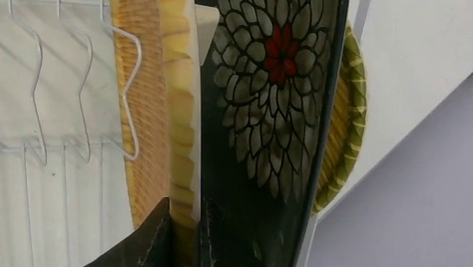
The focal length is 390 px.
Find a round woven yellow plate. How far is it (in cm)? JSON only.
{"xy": [346, 131], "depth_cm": 21.6}
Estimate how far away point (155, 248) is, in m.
0.094
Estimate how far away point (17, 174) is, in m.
0.325
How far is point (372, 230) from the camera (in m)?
0.481
